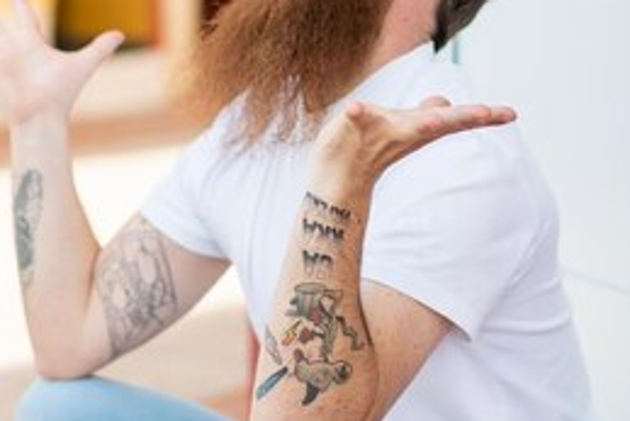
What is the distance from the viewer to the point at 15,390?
4.92 meters

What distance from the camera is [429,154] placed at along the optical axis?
2197 millimetres

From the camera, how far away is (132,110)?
37.1 ft

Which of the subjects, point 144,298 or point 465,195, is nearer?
point 465,195

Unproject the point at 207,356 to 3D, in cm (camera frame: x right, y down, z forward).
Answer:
(-26, 35, 531)

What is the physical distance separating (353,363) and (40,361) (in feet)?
2.07

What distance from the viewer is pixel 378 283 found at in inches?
83.8

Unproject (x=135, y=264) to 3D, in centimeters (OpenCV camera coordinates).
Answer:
(-21, 6, 259)

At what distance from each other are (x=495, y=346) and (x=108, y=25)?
403 inches

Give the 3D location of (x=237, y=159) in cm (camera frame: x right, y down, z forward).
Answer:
(-9, -6, 246)

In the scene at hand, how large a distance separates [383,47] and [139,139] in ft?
25.1

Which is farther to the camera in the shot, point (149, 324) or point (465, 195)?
point (149, 324)

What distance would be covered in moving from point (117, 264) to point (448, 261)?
0.58m

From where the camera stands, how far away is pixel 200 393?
16.0 ft

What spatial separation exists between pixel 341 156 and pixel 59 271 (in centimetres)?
65

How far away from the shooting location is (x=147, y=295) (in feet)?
8.45

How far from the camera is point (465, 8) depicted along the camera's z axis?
2.41 metres

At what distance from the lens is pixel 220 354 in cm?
535

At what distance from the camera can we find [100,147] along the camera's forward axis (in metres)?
9.66

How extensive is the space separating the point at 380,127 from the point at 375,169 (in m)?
0.04
